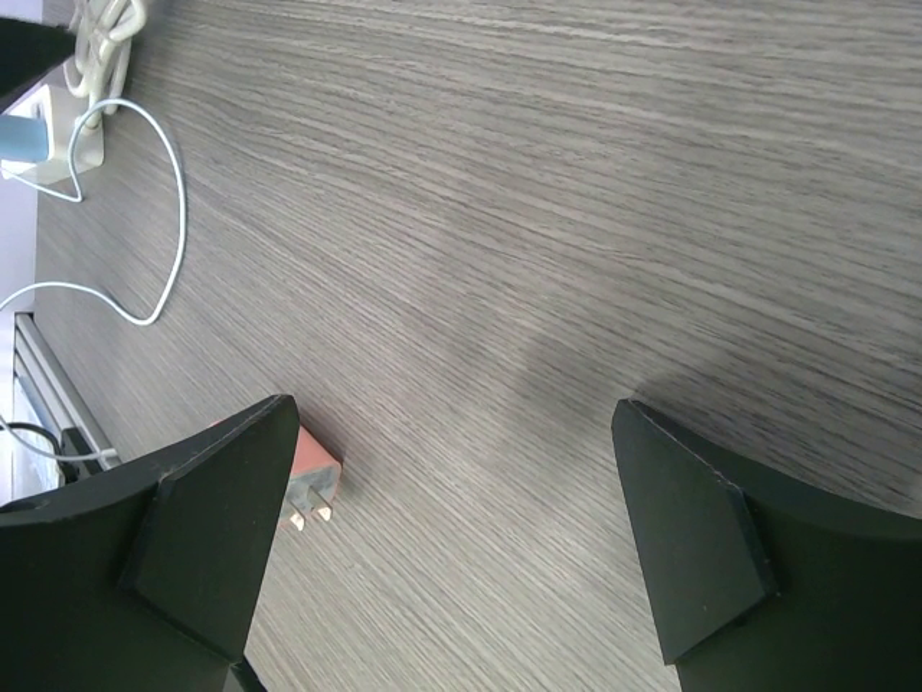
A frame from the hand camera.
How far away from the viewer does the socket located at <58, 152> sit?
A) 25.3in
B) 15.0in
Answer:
B
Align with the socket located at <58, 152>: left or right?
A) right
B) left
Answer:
B
